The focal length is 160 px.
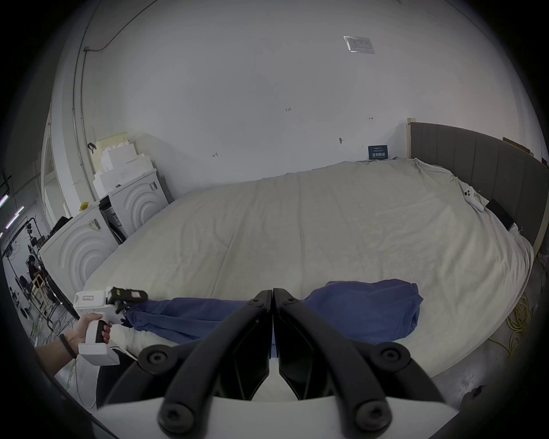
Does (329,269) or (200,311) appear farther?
(329,269)

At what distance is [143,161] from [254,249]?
1431mm

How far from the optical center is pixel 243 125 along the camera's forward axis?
107.8 cm

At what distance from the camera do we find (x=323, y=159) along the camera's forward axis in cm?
114.6

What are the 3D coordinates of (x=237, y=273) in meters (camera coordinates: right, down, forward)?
(-0.096, 0.138, 0.403)

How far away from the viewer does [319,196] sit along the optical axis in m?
0.68

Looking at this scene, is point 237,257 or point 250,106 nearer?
point 237,257

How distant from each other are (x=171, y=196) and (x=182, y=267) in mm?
1317

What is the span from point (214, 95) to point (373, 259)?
141.4cm

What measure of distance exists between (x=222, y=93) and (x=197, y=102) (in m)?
0.23

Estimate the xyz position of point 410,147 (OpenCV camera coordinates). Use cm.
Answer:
(105.9, -56.2, 89.4)

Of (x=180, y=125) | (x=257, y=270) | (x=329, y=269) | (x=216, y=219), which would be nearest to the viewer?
(x=329, y=269)

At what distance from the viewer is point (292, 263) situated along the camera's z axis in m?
0.40

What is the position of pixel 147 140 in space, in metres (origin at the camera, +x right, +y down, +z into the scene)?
(-1.262, -0.785, 1.161)

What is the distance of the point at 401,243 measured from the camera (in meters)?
0.34

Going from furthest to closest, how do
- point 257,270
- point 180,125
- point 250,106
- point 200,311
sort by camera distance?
point 180,125
point 250,106
point 257,270
point 200,311

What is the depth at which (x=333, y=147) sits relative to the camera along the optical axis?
3.583 ft

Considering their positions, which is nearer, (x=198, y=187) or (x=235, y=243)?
(x=235, y=243)

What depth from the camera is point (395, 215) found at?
44.3 cm

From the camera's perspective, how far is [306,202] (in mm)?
655

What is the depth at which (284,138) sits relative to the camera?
3.618 feet

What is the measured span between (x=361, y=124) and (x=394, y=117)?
31.9 cm

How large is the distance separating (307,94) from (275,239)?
1067 mm
